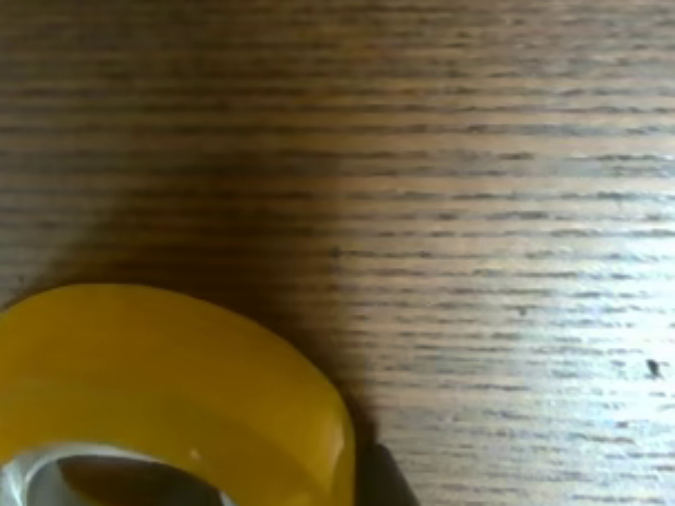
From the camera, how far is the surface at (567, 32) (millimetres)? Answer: 73 millimetres
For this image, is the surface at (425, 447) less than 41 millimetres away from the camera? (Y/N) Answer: N
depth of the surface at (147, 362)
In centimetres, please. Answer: 7.6 centimetres
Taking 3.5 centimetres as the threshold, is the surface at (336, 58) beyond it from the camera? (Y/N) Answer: Y
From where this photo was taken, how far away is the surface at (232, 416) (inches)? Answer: 3.0 inches
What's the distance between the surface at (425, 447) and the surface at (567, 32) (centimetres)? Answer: 5.6 centimetres
